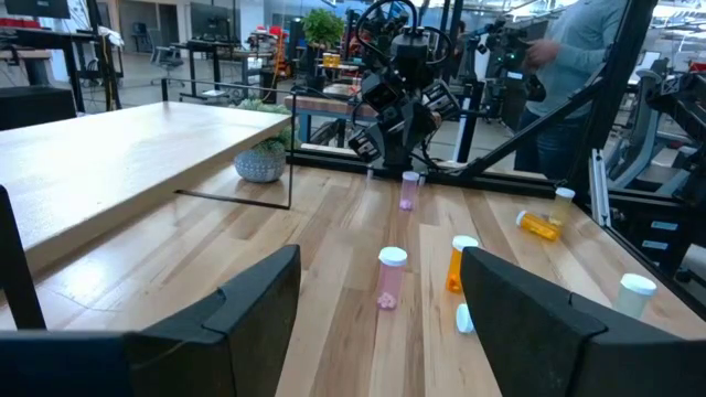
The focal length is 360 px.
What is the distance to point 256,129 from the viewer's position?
412 mm

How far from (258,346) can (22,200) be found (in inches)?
8.41

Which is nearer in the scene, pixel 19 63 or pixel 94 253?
pixel 94 253

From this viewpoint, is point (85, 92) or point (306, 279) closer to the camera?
point (306, 279)

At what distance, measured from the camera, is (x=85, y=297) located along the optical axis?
34.0cm

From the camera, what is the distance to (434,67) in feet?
1.874

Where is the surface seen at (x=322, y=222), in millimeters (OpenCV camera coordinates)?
(-49, 31, 535)

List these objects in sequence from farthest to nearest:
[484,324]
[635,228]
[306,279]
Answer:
[635,228], [306,279], [484,324]

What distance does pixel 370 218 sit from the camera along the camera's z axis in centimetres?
55.8

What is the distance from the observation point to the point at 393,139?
664 millimetres

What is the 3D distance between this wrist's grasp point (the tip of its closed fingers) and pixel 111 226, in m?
0.175

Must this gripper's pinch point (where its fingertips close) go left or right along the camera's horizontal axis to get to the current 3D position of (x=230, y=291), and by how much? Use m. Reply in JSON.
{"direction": "left", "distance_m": 0.036}

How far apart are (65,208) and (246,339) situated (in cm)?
19.2

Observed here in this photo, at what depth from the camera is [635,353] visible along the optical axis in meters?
0.050

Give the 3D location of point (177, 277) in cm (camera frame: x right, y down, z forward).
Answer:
(-19.1, 8.1, 38.1)

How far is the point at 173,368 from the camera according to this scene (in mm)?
41

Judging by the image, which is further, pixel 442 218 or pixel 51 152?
pixel 442 218

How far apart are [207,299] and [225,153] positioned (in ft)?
0.917

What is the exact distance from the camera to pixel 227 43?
405.9 cm

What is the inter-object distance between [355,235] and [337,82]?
1860 millimetres

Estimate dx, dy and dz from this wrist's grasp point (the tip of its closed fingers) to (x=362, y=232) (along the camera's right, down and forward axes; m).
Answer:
(0.000, 0.025, 0.407)

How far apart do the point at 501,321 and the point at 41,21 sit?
15.992ft

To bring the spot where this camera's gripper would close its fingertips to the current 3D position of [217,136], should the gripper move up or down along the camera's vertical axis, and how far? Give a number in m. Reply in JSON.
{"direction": "up", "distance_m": 0.087}

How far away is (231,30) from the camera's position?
13.212 ft

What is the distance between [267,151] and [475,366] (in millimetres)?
474

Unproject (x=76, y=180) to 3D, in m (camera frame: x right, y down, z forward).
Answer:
(-0.181, -0.014, 0.230)

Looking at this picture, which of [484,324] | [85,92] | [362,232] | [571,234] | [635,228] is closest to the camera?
[484,324]
